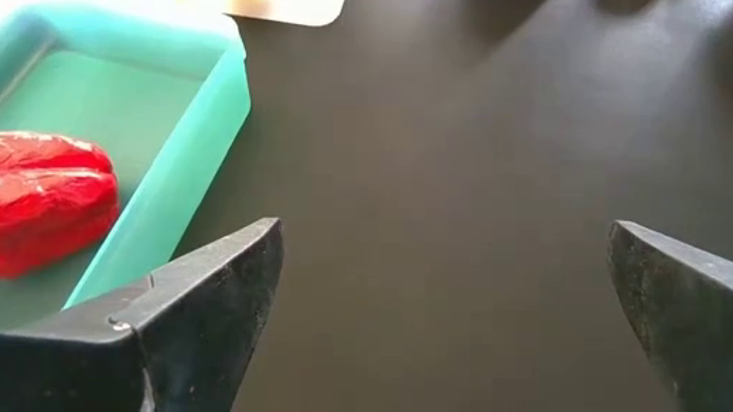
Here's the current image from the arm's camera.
If the camera had to dodge the red bell pepper at <27, 201>, which way should it dodge, right or left?
Options: left | right
Answer:
right
Cutting the print down the middle and keeping only the right piece, would you still have most of the red bell pepper at <27, 201>?
Options: no | yes
Answer:
no
